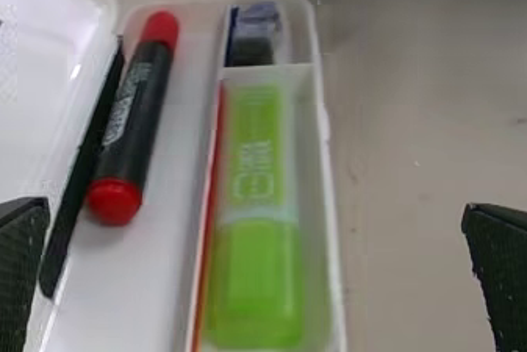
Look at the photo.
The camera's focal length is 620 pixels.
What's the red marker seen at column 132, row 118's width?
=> Around 0.7 inches.
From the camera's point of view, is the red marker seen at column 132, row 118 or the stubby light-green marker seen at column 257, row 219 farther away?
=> The red marker.
